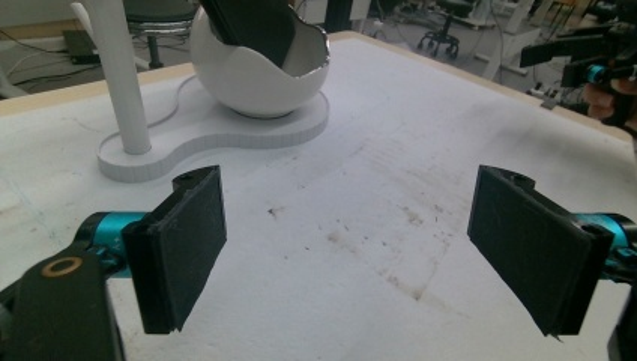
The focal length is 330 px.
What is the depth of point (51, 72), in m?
1.649
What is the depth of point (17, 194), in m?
0.224
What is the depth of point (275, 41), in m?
0.328
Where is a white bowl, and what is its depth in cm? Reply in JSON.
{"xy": [262, 89], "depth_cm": 28.6}
